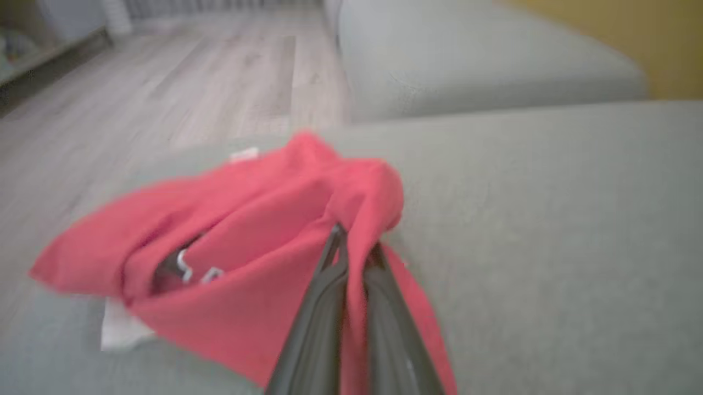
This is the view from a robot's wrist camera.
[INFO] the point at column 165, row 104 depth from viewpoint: 123 cm
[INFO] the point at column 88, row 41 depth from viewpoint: 212 cm
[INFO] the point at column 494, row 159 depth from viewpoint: 25 cm
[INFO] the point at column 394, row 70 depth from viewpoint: 53 cm
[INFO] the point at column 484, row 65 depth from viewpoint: 49 cm
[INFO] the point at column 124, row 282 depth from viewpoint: 14 cm
